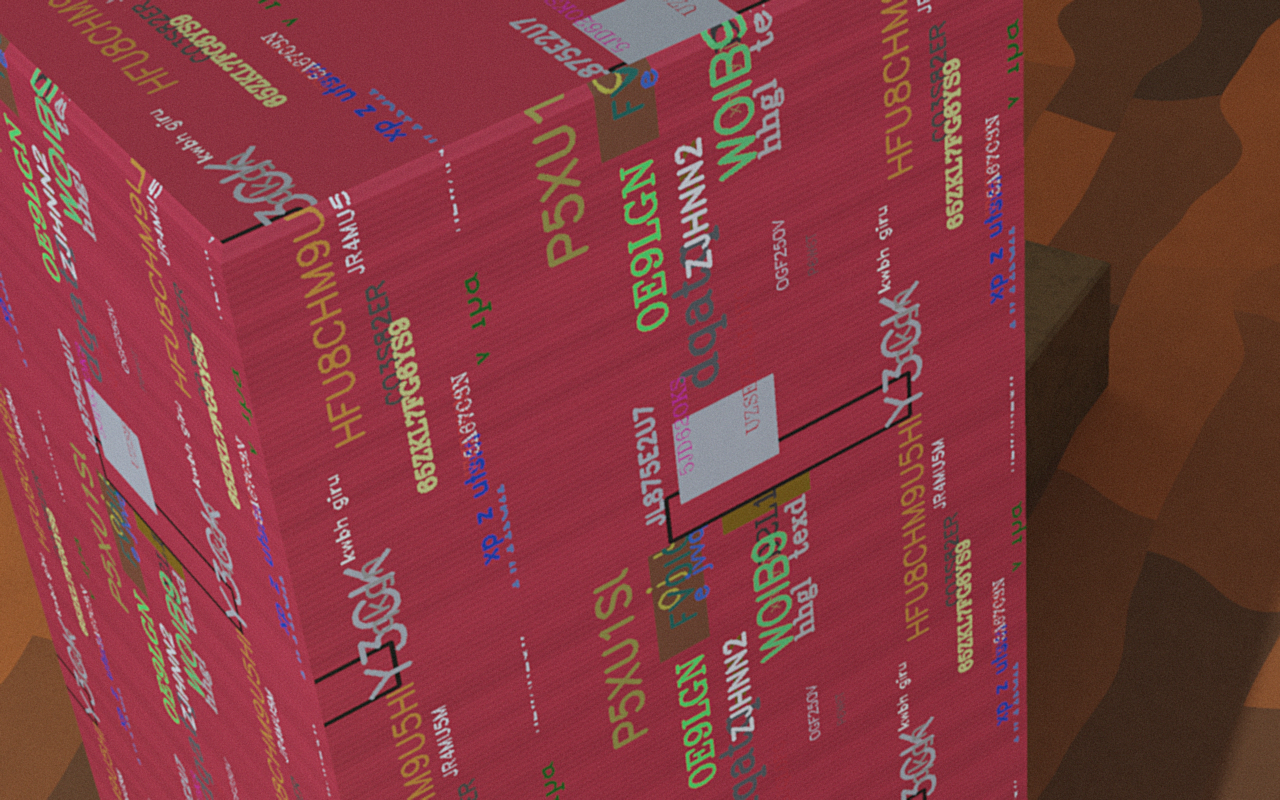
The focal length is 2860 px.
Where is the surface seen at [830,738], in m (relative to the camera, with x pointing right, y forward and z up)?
(0.017, 0.256, -0.030)

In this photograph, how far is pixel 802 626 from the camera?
24.6 centimetres

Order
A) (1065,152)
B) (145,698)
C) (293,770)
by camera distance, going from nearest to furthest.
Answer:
1. (293,770)
2. (145,698)
3. (1065,152)

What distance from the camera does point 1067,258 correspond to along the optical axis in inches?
18.87

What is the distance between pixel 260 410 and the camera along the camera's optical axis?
0.653ft

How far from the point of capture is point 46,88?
20.9cm

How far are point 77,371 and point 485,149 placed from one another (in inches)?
2.11

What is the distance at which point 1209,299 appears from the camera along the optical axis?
1.680ft

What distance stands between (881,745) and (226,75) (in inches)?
3.67

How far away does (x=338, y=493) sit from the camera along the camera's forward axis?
0.21 m

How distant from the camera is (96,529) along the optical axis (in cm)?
25.5

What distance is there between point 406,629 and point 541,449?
0.02 m

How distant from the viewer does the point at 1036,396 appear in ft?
1.53

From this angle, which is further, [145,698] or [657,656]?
[145,698]

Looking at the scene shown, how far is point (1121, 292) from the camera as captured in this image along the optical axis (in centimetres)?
51.6

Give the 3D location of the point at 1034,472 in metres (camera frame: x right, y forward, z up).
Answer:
(0.065, 0.474, -0.012)

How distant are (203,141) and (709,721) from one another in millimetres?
73

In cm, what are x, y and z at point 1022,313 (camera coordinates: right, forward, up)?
(3.2, 24.2, 0.7)

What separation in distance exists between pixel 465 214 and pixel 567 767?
5.7 cm

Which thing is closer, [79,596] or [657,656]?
[657,656]

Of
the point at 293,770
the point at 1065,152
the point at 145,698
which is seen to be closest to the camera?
the point at 293,770

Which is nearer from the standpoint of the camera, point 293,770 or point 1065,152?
point 293,770
